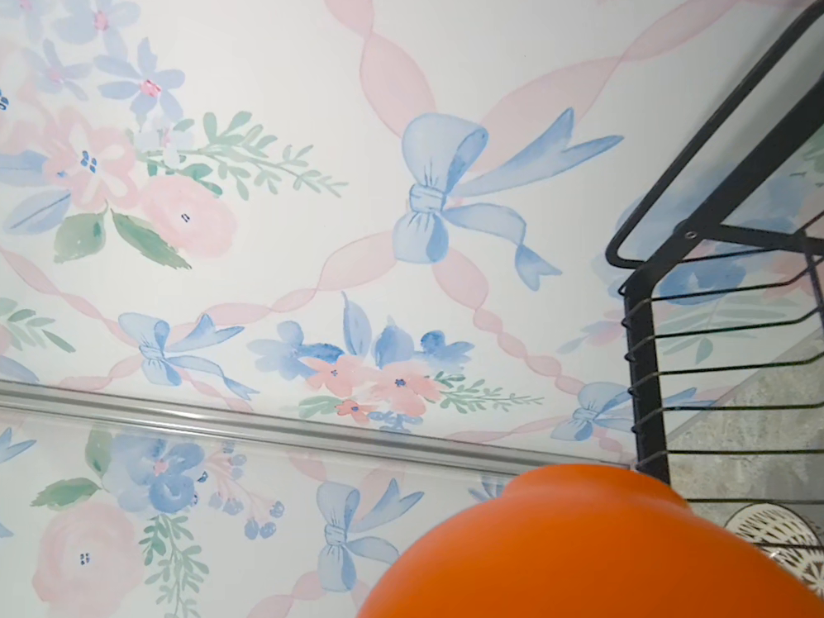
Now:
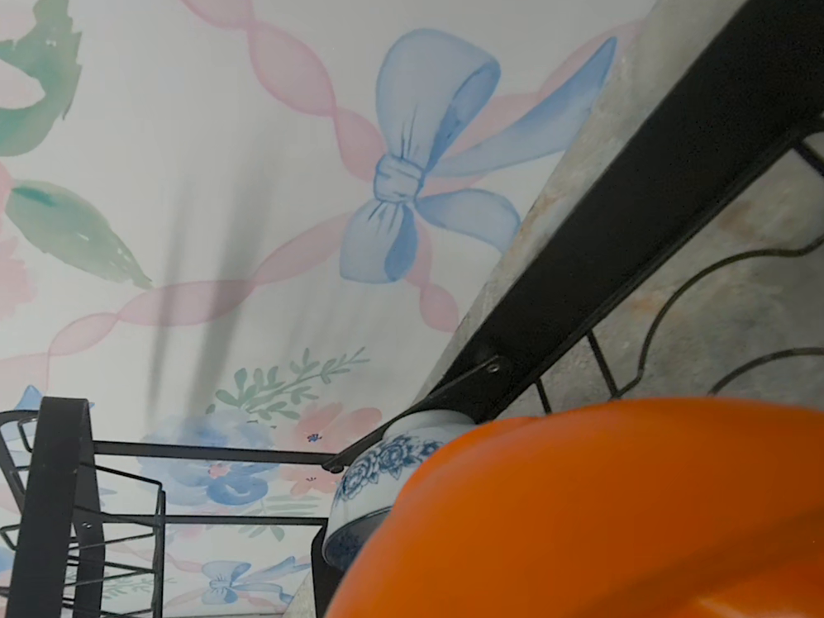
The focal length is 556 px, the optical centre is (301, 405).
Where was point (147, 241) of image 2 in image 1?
out of view
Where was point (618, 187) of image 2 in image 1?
out of view
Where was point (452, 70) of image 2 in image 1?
out of view
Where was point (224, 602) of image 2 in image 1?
[572, 439]
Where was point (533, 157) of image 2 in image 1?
out of view
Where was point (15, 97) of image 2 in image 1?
out of view
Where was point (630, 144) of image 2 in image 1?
out of view
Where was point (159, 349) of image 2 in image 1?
[759, 49]
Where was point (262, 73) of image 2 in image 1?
out of view
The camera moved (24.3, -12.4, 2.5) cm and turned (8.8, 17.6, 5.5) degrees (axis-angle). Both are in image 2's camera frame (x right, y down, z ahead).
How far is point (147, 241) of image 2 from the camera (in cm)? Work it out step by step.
Same point in image 1: out of view, so can't triangulate
Depth ≈ 33.2 cm
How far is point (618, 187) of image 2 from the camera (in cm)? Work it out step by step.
Same point in image 1: out of view, so can't triangulate
Depth ≈ 18.3 cm
